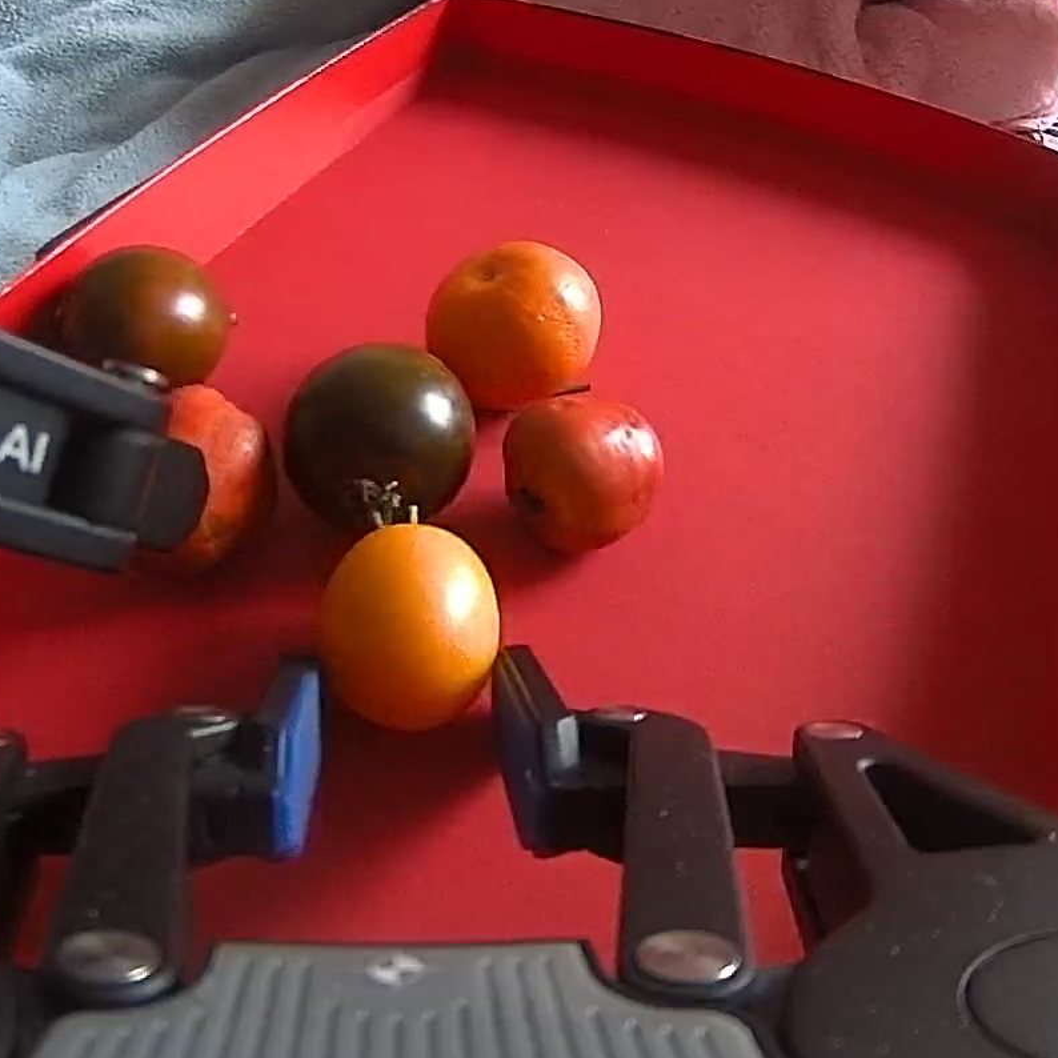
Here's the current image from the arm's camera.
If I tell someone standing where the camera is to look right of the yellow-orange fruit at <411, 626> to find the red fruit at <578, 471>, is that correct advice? yes
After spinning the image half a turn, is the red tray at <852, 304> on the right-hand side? no
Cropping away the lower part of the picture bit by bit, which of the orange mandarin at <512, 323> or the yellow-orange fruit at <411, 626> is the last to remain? the orange mandarin
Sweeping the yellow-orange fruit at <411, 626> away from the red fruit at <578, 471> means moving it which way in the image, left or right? left
